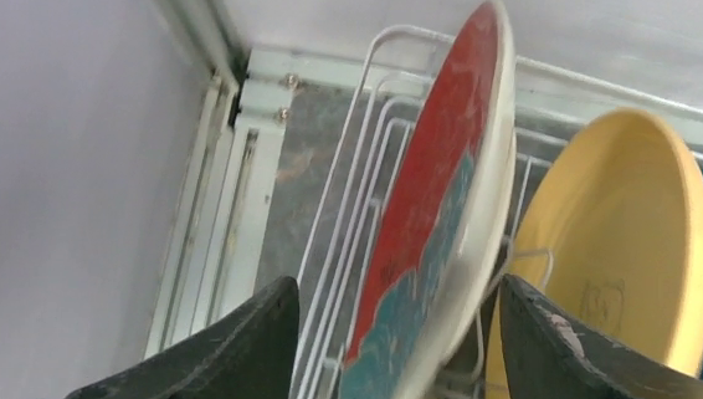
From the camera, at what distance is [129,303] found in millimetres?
387

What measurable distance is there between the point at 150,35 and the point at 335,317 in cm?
22.0

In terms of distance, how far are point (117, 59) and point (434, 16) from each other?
0.198 m

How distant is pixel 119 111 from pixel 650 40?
339 millimetres

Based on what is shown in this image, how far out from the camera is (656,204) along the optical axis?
22.4 centimetres

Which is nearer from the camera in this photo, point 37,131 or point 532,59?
point 37,131

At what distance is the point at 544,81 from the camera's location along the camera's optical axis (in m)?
0.399

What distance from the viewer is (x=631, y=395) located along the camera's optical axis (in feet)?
0.214

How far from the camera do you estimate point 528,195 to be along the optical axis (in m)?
0.383

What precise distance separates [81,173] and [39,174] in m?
0.036

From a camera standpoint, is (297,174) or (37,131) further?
(297,174)

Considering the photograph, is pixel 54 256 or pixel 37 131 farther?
pixel 54 256

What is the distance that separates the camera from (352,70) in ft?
1.407

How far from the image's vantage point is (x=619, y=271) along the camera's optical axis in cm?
24.4

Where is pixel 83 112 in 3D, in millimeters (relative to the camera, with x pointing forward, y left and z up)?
(298, 139, 45)

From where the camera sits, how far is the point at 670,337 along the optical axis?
0.170m

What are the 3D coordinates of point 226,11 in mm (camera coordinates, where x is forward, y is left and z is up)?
(404, 89, 136)
